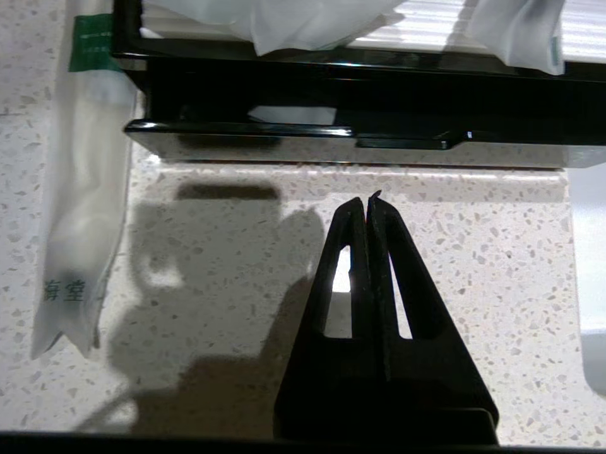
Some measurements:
i need the depth for the surface at <208, 268>
A rough figure will do.
The surface at <208, 268> sits about 21cm away.
what's the real distance the surface at <553, 221> to the surface at <68, 54>
A rough figure will do.
Roughly 27cm.
Camera-to-surface at <553, 221> range? A rough figure will do.
22cm from the camera.
how far apart the surface at <208, 268> and the surface at <433, 127>
A rough figure will do.
About 13cm apart.
Quick one: depth of the surface at <68, 54>? A rough figure will do.
The camera is 21cm from the surface at <68, 54>.
how far away is the surface at <433, 127> from the camera in this shot
A rough figure will do.
The camera is 19cm from the surface at <433, 127>.
Find the distance between the surface at <174, 369> and the camera. A rough figure will do.
Around 20cm.
Next, the distance between the surface at <174, 369> and the surface at <255, 254>. A rough figure will do.
The distance is about 7cm.
